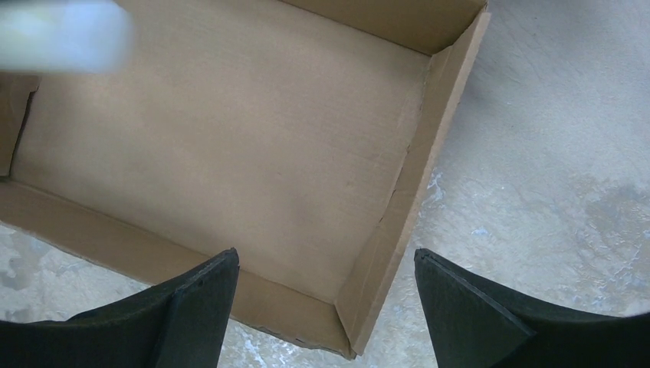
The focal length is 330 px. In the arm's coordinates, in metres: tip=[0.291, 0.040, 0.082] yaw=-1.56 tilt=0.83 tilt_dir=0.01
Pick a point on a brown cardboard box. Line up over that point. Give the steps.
Brown cardboard box: at (254, 145)
Where the gripper would land: (327, 230)
Error right in the picture ≈ -0.049 m
Error up in the picture ≈ 0.057 m
Picture right, in the arm's axes = (cos(yaw), sin(yaw)) = (cos(-1.56), sin(-1.56)) = (0.011, -1.000)
Picture up, in the arm's axes = (-sin(yaw), cos(yaw)) = (1.000, 0.011)
Move = error right * picture right + error up * picture up = -0.049 * (0.011, -1.000) + 0.057 * (1.000, 0.011) = (0.056, 0.050) m
Goal = tip + move = (0.291, 0.040) + (0.056, 0.050) = (0.347, 0.090) m
Length of the move = sqrt(0.056^2 + 0.050^2) = 0.075 m
Lined up before moving (within 0.02 m)? 0.075 >= 0.02, so no
